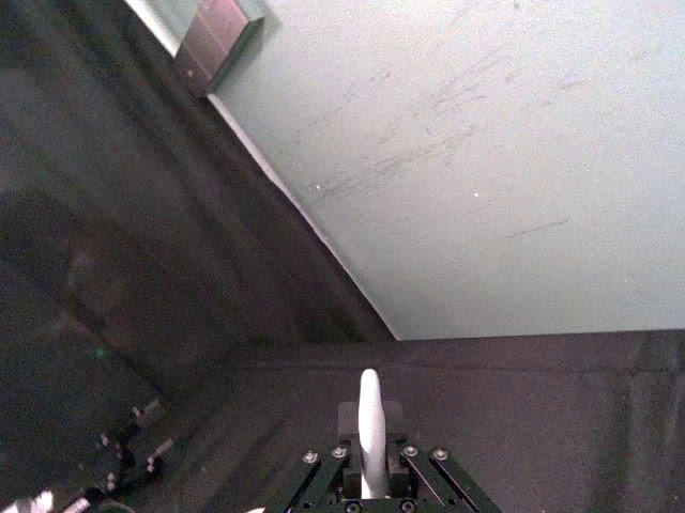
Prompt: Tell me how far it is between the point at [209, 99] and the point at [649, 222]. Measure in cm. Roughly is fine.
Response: My estimate is 85 cm.

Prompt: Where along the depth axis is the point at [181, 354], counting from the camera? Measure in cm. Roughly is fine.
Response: I'd say 95 cm.

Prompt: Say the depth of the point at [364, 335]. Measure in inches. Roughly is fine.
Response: Somewhere near 41 in.

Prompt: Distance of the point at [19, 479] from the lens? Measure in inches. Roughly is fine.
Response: About 31 in.

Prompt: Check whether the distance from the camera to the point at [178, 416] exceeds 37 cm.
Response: yep

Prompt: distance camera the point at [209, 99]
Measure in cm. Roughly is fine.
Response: Looks like 92 cm.

